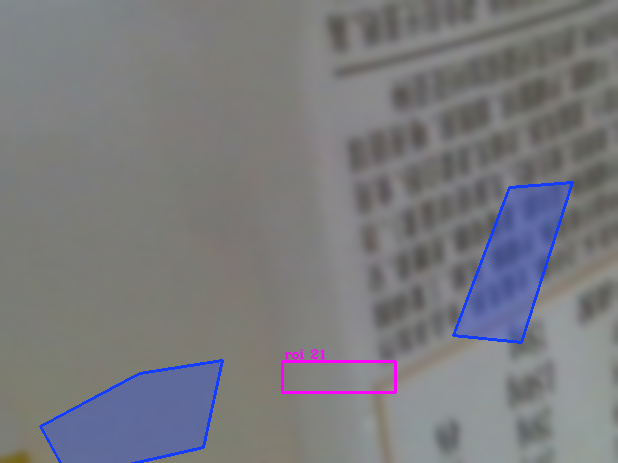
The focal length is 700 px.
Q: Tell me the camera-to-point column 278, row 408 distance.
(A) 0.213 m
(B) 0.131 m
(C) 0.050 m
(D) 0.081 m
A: (C) 0.050 m
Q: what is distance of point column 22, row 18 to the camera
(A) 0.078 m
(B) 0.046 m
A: (B) 0.046 m
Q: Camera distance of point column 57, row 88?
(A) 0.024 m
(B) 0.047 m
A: (B) 0.047 m
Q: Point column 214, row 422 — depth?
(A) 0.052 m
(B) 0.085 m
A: (A) 0.052 m
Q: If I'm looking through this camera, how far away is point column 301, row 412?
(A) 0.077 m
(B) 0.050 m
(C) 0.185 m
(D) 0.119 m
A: (B) 0.050 m
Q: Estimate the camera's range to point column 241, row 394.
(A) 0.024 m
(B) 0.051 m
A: (B) 0.051 m
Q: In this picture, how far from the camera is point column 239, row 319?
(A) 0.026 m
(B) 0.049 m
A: (B) 0.049 m
